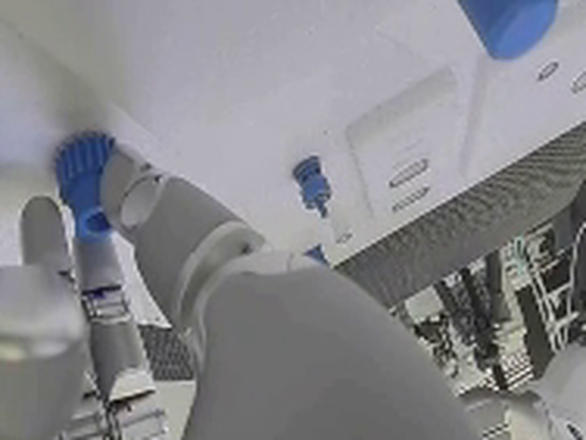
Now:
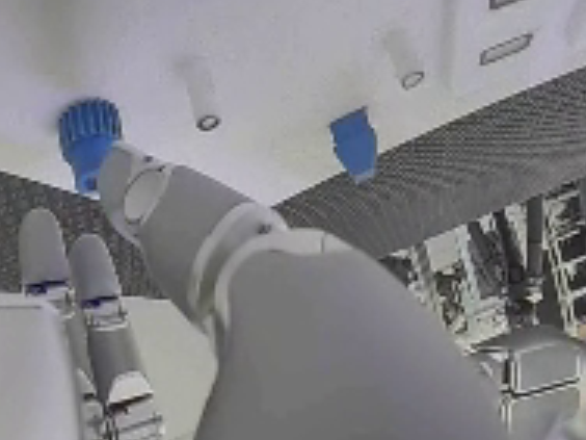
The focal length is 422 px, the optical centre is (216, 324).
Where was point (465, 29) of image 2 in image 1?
[379, 199]
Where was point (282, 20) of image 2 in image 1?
[259, 222]
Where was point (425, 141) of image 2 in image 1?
[372, 250]
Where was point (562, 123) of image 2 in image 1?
[488, 208]
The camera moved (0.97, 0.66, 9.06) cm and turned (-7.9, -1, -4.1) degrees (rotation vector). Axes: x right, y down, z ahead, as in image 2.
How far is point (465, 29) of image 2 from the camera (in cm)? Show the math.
In image 1: (379, 199)
Lens distortion: too large to triangulate
Depth ≈ 12.6 cm
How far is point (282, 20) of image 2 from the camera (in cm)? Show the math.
In image 1: (259, 222)
Lens distortion: too large to triangulate
Depth ≈ 11.9 cm
